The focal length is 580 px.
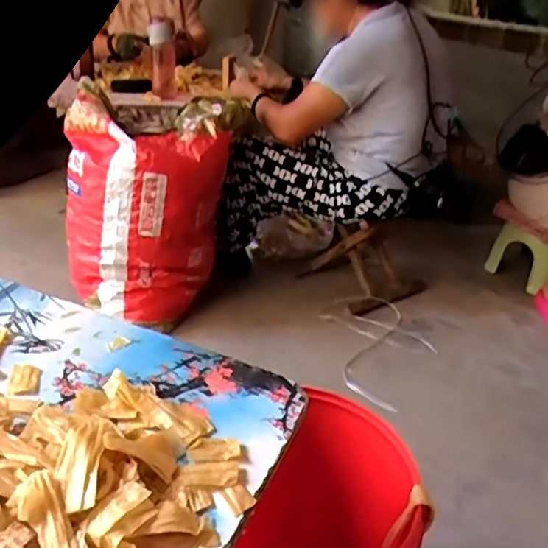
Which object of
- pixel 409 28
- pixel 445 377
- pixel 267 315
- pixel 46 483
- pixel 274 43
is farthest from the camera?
pixel 274 43

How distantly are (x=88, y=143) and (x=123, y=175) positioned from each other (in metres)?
0.12

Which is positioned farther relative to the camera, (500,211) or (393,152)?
(500,211)

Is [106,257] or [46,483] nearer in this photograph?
[46,483]

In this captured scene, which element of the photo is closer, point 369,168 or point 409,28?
point 409,28

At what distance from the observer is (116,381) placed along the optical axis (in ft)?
1.75

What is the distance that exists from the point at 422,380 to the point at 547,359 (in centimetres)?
35.1

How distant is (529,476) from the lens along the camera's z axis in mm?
1102

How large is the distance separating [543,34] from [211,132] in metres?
1.16

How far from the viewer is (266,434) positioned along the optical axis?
524 millimetres

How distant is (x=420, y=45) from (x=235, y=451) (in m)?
1.00

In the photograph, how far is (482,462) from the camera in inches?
44.32

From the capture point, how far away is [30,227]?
166.5cm

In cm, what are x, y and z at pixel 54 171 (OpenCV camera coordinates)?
(-72.5, -33.9, 190.0)

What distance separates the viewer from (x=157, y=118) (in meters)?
1.33

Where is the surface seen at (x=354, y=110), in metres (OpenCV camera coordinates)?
(0.177, -0.359, 1.267)

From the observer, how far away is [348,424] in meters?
0.77

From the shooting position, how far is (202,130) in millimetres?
1246

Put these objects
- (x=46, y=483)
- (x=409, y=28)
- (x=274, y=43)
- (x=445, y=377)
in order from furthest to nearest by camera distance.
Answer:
1. (x=274, y=43)
2. (x=445, y=377)
3. (x=409, y=28)
4. (x=46, y=483)

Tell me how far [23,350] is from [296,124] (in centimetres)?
89.6

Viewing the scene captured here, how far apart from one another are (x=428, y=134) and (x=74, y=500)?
111.0 centimetres

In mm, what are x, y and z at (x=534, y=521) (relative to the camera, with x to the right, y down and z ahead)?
(468, 446, 1036)

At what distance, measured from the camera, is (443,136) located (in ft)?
4.35
